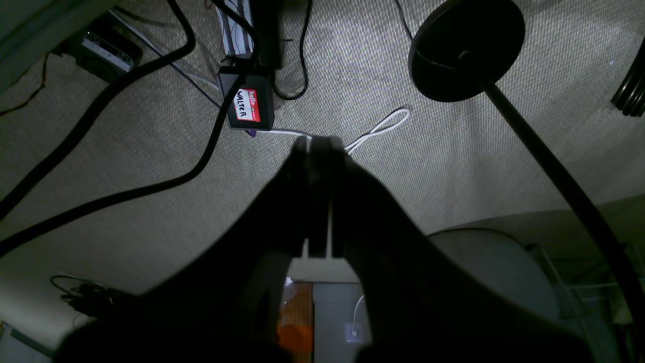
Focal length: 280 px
Q: 1000 mm: is the carpet at pixel column 453, row 151 farther than that from the camera?
A: No.
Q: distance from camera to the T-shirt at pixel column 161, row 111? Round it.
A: T-shirt not visible.
Q: camera to the point at column 501, row 85 distance pls
No need to be exact.
A: 636 mm.
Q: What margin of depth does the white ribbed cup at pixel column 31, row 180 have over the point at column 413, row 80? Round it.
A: Not visible.
